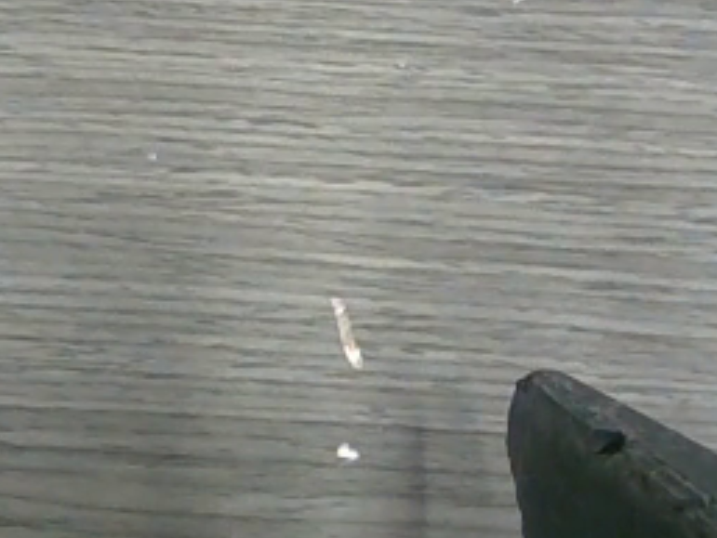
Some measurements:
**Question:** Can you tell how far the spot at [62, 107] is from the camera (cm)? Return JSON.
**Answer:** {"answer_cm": 18.4}

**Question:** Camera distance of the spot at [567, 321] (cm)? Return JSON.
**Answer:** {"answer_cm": 18.6}

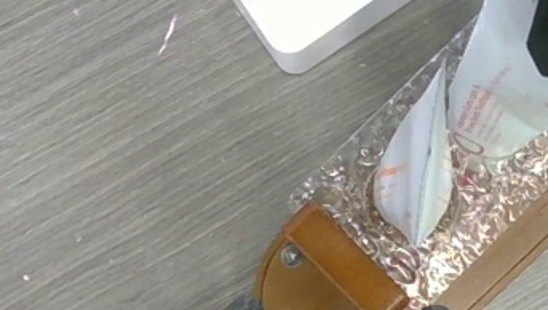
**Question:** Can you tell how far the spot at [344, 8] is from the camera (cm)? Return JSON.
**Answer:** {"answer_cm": 36.4}

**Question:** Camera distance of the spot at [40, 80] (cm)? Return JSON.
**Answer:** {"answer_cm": 42.0}

